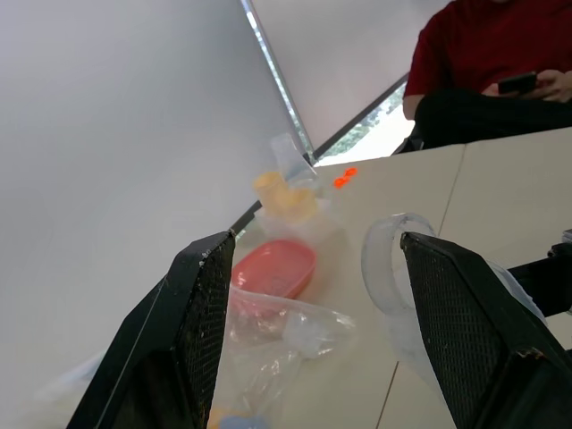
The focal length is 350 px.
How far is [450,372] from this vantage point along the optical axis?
0.07 meters

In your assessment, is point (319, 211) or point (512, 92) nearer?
point (319, 211)

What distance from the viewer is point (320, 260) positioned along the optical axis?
0.54 m

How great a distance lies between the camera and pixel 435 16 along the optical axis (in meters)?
1.07

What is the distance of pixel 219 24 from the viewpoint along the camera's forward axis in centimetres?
82.8

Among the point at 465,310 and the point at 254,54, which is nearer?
the point at 465,310

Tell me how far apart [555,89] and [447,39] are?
34.1cm

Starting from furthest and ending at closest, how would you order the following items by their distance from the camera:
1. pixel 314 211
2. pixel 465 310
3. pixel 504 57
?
1. pixel 504 57
2. pixel 314 211
3. pixel 465 310

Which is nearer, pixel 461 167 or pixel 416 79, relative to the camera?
pixel 461 167

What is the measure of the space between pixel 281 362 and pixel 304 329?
43mm

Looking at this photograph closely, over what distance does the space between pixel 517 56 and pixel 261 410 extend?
108.9 centimetres

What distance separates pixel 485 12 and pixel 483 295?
3.911 feet

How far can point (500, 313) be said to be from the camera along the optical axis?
0.06 m

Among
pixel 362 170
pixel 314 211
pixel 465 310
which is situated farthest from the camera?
pixel 362 170

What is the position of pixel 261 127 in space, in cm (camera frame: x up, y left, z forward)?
(23.4, 6.6, 92.8)

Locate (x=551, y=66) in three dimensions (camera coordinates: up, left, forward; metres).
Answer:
(0.396, -0.699, 0.923)

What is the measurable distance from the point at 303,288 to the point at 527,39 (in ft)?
3.13

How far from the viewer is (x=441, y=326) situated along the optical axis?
0.08 meters

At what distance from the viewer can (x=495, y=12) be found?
958 millimetres

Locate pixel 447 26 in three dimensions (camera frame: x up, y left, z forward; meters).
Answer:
(0.565, -0.477, 1.038)

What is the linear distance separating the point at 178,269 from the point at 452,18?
1231 mm

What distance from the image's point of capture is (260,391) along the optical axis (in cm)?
35.8

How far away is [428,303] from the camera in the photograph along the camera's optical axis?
0.09 meters
